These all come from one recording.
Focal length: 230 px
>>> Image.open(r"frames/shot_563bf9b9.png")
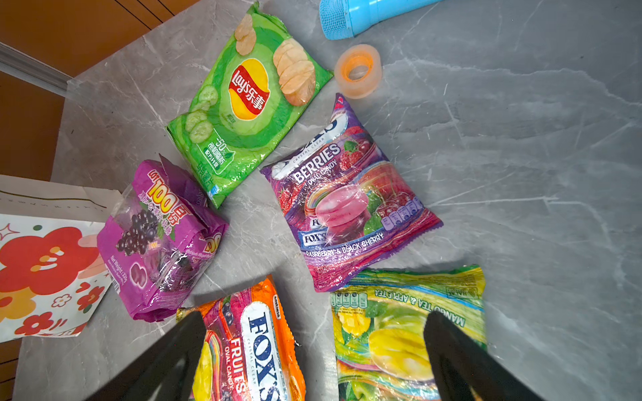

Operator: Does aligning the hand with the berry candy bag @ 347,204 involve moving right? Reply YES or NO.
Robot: YES
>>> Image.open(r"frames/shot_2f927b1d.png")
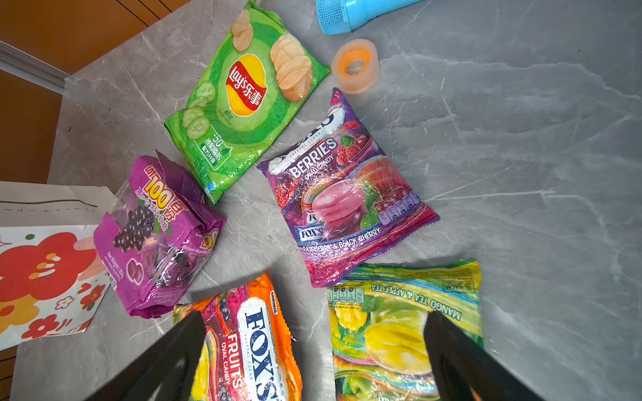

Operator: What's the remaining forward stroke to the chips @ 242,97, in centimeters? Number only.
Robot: 27.8
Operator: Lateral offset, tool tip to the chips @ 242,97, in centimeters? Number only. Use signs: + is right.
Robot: -9.4
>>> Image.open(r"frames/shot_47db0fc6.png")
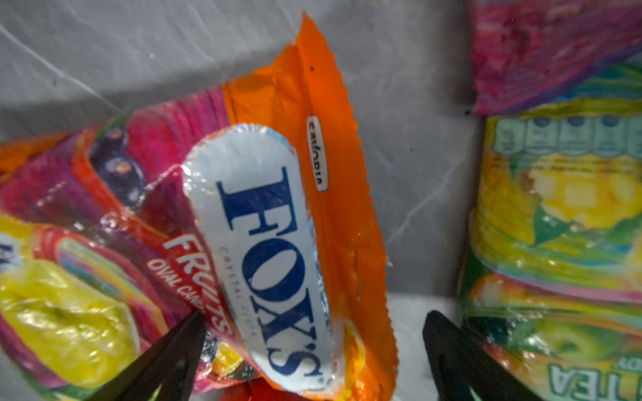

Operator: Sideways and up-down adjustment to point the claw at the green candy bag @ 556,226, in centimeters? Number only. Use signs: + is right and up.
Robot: +8.3, +4.4
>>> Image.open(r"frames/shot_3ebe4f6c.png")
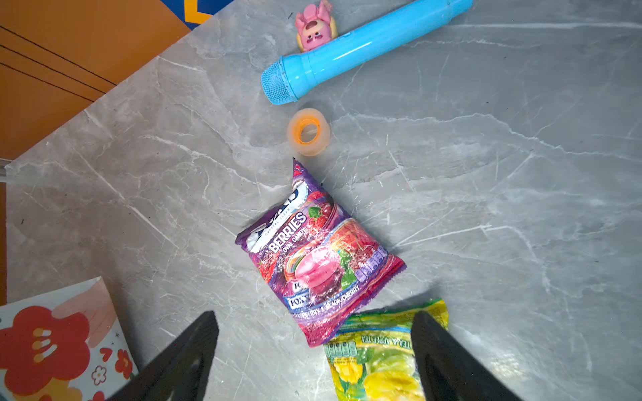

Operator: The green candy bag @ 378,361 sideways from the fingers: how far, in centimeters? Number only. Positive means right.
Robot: +6.4
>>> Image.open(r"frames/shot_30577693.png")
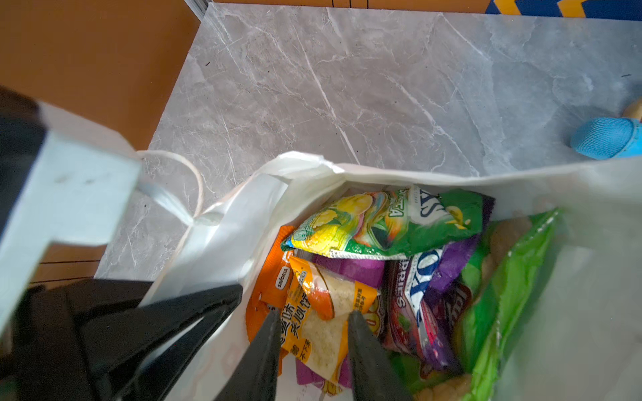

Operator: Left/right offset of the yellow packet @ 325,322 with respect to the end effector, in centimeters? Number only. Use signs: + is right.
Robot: +1.2
